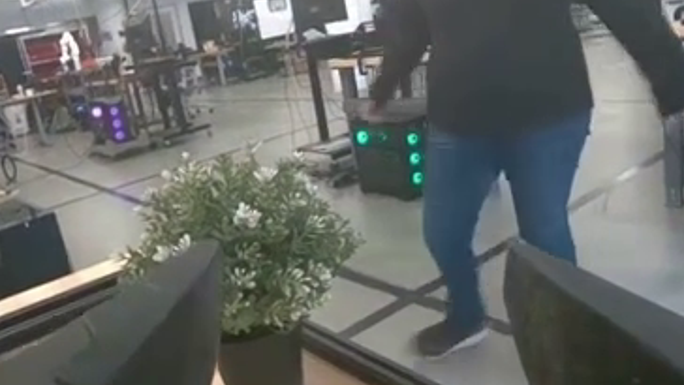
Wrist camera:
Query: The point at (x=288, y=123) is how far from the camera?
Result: Roughly 464.8 cm.
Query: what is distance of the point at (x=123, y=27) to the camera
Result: I'd estimate 462.6 cm.
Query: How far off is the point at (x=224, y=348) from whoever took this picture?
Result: About 48.1 cm from the camera.
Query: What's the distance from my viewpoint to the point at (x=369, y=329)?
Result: It's roughly 232.5 cm from the lens.
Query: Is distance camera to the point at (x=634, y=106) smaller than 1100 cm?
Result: yes
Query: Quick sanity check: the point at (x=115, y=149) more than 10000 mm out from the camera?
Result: no
